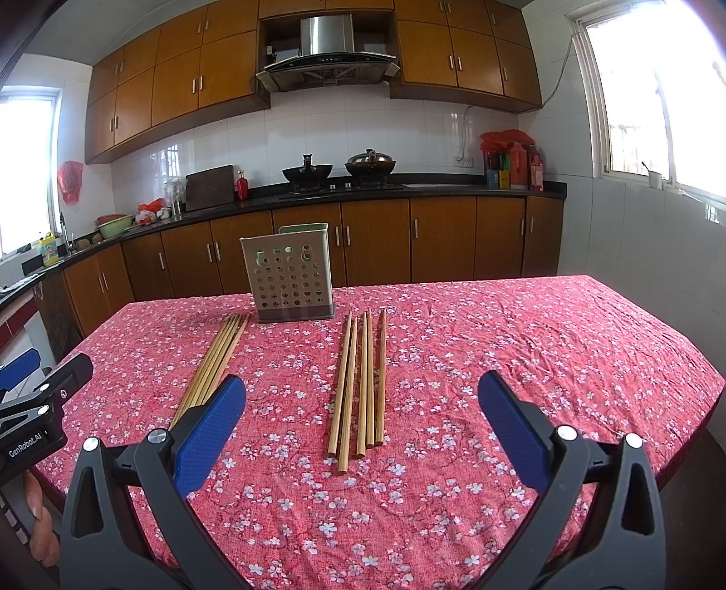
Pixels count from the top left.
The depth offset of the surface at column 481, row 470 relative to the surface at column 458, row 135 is -1.63 meters.
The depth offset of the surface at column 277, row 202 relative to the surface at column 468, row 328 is 1.00 meters.
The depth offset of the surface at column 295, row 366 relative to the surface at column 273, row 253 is -0.06 meters.
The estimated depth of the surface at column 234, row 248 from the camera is 1.45 meters.
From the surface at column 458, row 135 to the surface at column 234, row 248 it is 1.79 meters.
